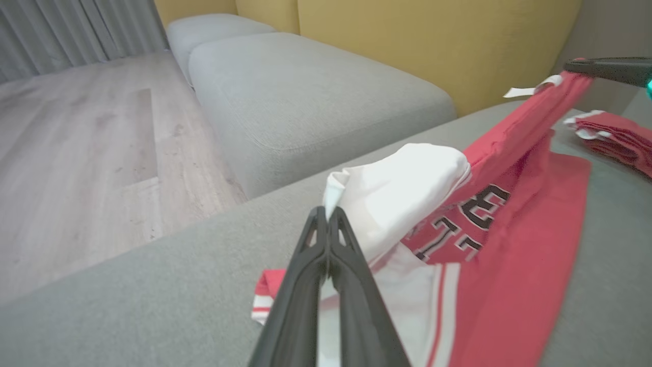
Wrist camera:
From the spot at (101, 253) to the wooden floor at (77, 142) it is 0.882 m.
Relative to the camera, the wooden floor at (77, 142) sits at a depth of 1.194 m.
From where the picture was taken, the yellow backrest at (433, 46) is about 0.703 m away.
The spot at (384, 133) sits 0.554 m from the camera.
The estimated depth of the spot at (88, 182) from the camera is 0.956 m.
The distance between the lens and the spot at (181, 29) is 1.542 m.
The spot at (294, 76) is at a depth of 0.675 m.
Depth-wise, of the spot at (70, 133) and the spot at (101, 253), the nearer is the spot at (101, 253).
